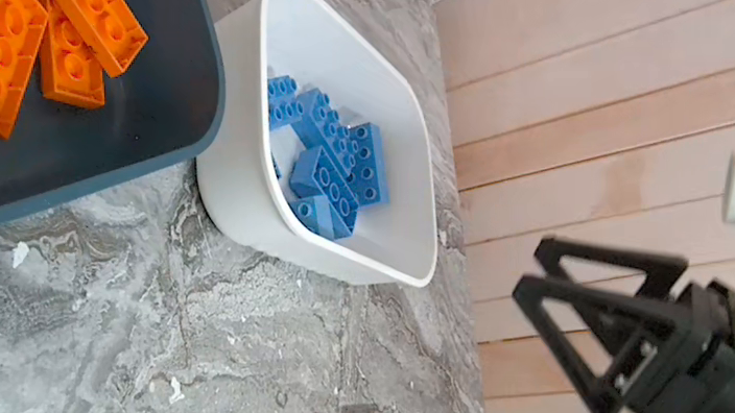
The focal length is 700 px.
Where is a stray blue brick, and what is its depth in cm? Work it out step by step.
Pixel: (363, 139)
Endpoints: (361, 125), (369, 204)
Apparent size = √((369 − 361)² + (204 − 125)²) = 79 px
Real size ≈ 6.2 cm
Depth = focal length × real size / apparent size = 700 × 6.2 / 79 = 54.9 cm
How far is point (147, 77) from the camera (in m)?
0.383
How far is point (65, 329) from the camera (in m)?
0.343
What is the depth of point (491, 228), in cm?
89.1
